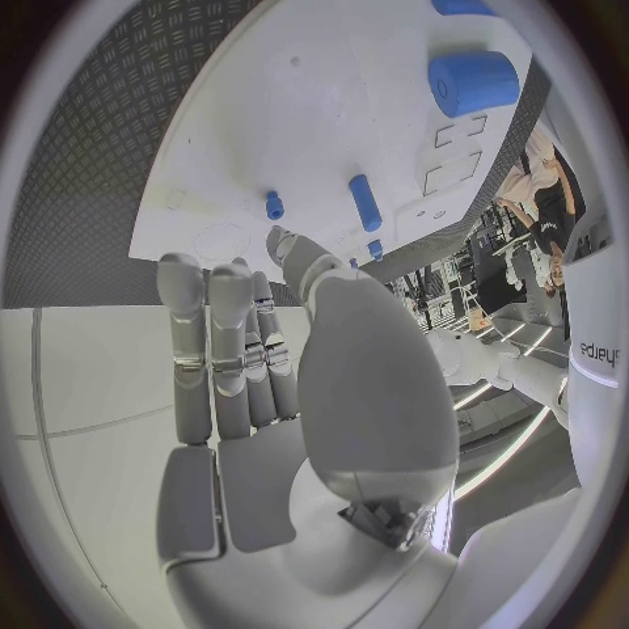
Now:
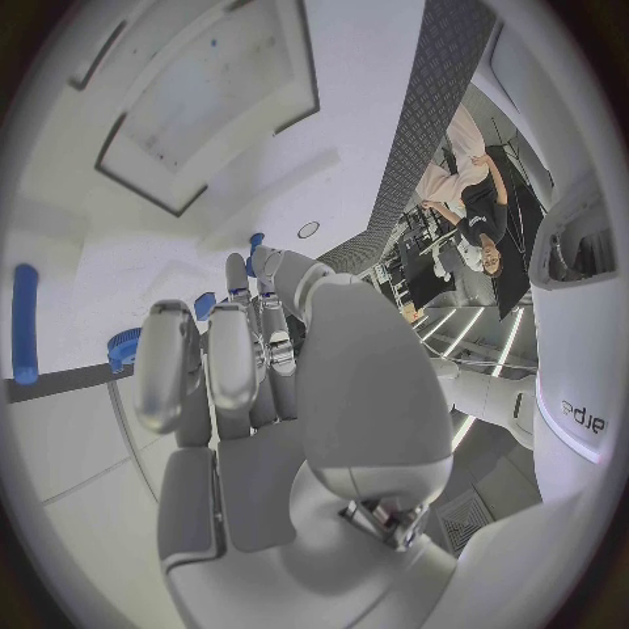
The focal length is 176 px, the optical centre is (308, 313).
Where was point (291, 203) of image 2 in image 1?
[442, 193]
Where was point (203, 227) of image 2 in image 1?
[411, 193]
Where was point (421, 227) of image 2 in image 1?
[495, 225]
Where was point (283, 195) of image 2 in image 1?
[442, 189]
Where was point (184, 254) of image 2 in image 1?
[393, 204]
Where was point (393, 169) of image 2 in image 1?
[486, 181]
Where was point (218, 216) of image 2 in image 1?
[419, 190]
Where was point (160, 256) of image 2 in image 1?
[385, 200]
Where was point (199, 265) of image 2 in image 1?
[392, 213]
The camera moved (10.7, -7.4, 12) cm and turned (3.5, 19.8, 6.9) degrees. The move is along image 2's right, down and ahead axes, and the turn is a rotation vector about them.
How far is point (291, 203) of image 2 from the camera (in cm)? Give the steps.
In image 1: (442, 193)
Lens distortion: too large to triangulate
Estimated depth ≈ 11.5 cm
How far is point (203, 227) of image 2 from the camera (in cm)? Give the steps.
In image 1: (411, 193)
Lens distortion: too large to triangulate
Estimated depth ≈ 9.1 cm
